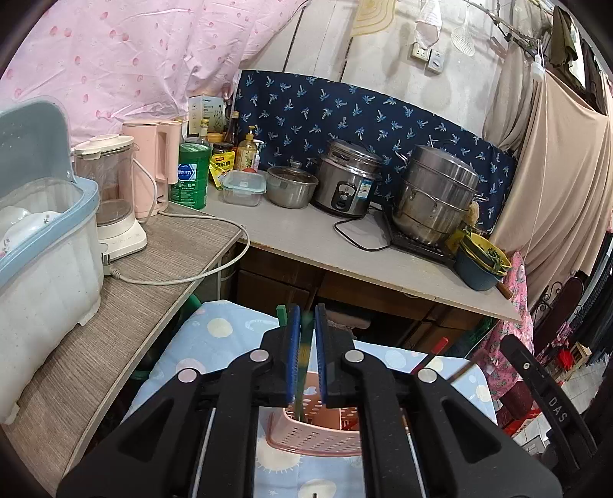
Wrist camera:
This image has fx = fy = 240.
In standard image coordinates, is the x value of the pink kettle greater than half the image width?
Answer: No.
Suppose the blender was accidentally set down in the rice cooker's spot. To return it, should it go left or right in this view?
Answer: Left.
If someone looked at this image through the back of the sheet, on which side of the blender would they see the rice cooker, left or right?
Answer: Left.
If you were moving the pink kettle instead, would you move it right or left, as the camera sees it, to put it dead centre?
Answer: Right.
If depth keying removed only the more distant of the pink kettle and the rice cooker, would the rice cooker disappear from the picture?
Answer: Yes.
